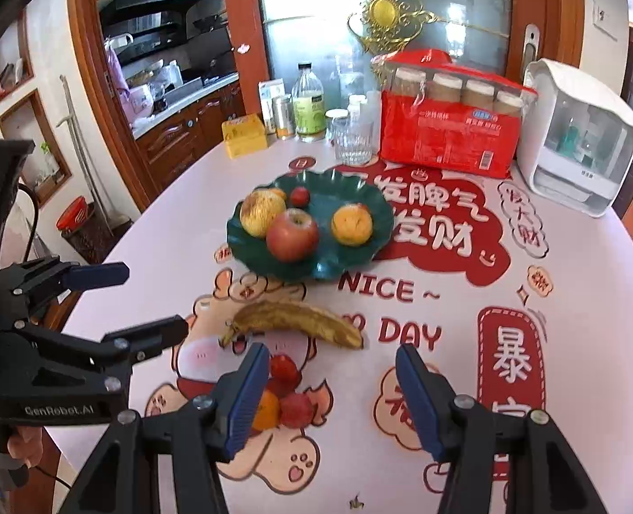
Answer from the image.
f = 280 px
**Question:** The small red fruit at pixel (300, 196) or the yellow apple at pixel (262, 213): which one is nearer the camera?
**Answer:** The yellow apple

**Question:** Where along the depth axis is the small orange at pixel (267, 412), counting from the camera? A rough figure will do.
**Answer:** 8 inches

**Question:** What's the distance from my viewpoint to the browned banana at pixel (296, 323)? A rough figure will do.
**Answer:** 11 inches

